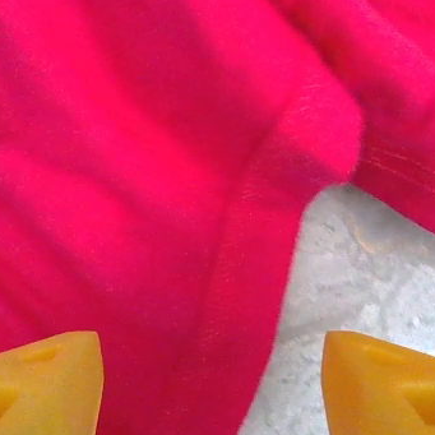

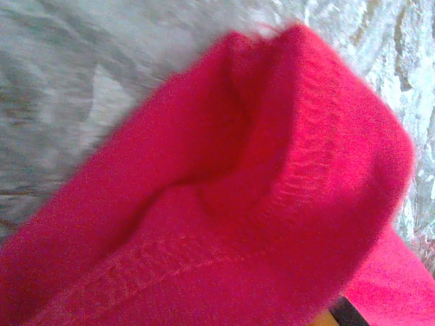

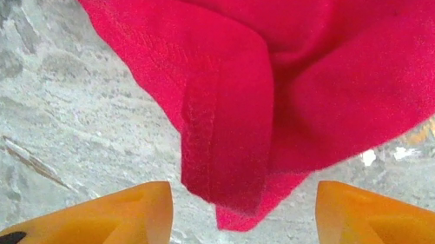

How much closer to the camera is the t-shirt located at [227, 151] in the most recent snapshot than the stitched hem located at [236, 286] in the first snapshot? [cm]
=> 6.0 centimeters
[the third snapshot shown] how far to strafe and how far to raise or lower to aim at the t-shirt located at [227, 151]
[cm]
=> 0.5 centimeters left; 0.5 centimeters up
